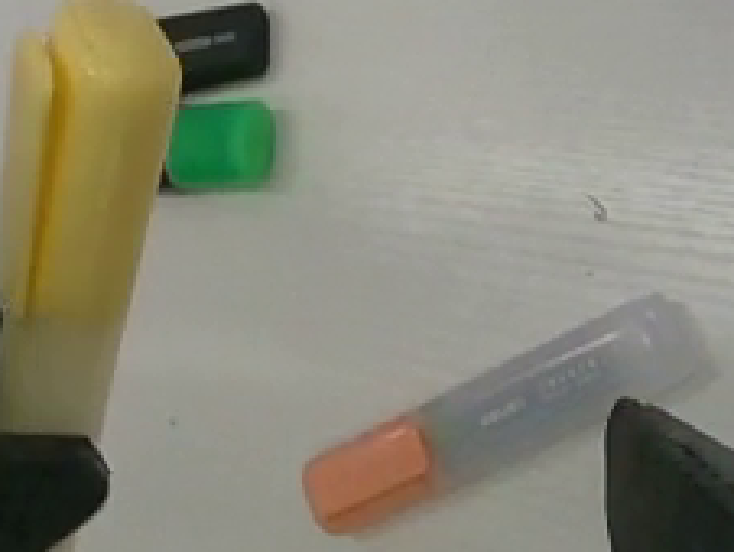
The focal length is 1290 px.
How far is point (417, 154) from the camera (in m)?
0.368
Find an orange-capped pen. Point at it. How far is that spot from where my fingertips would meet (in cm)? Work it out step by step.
Where the fingertips would meet: at (230, 441), depth ≈ 14.9 cm
Orange-capped pen: at (501, 414), depth ≈ 33.4 cm
Forward = object depth - fingertip depth = 33.4 - 14.9 = 18.5 cm
Right of the fingertips ≈ 6.4 cm
Down from the fingertips ≈ 1.7 cm
Straight-line distance = sqrt(forward^2 + right^2 + down^2) = sqrt(18.5^2 + 6.4^2 + 1.7^2) = 19.6 cm
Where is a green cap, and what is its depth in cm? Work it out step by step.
Location: (219, 144)
Opposite edges: (222, 99), (222, 189)
Apparent size = 189 - 99 = 90 px
Physical size ≈ 2.8 cm
Distance from the camera = focal length * physical size / apparent size = 1290 * 2.8 / 90 = 40.1 cm
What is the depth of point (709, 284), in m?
0.313
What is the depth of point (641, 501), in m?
0.133
